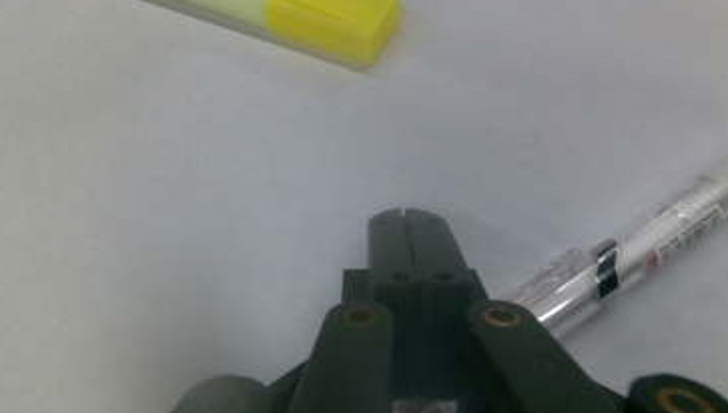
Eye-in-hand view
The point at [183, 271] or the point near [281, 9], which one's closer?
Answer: Looks like the point at [183, 271].
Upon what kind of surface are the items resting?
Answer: The items are resting on a plain, whitish-grey surface.
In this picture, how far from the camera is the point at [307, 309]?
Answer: 4.4 in, roughly.
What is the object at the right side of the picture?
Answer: It is a clear plastic pen with a black band and some printed text.
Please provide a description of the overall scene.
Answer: The dark jaws of a gripper extend from the bottom of the picture over a plain, pale surface. A transparent pen lies to the right, partly behind the gripper, and an object with a bright yellow end is partly visible at the top. The rest of the surface appears empty.
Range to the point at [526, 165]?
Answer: Looks like 4.8 in.
